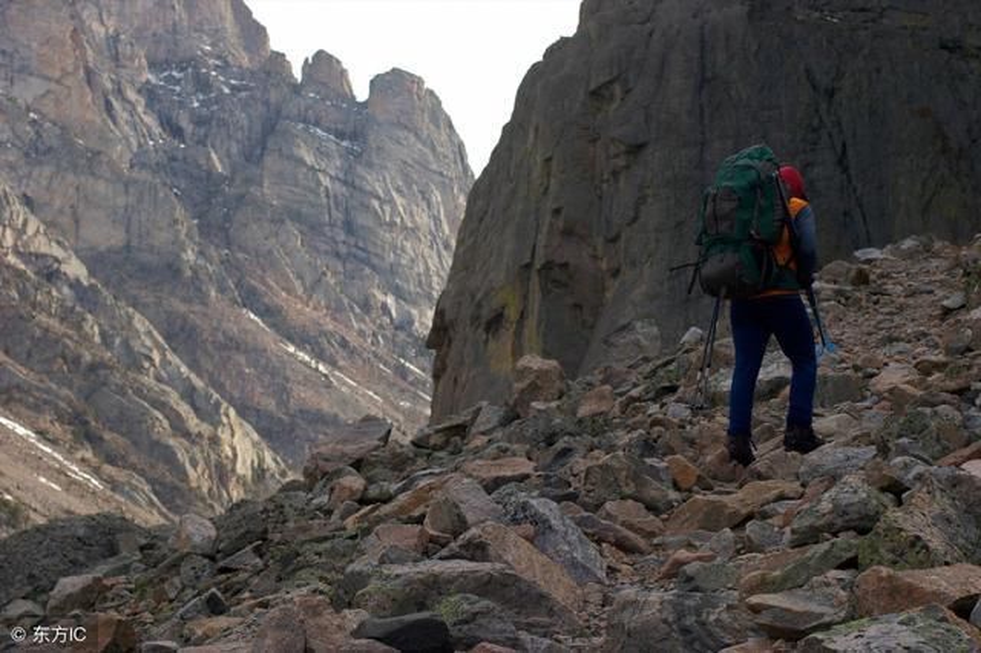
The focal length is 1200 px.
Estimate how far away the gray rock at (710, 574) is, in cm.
511.7
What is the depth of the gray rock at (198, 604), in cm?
716.0
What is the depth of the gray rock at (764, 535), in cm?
578.1
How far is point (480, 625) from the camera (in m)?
4.781
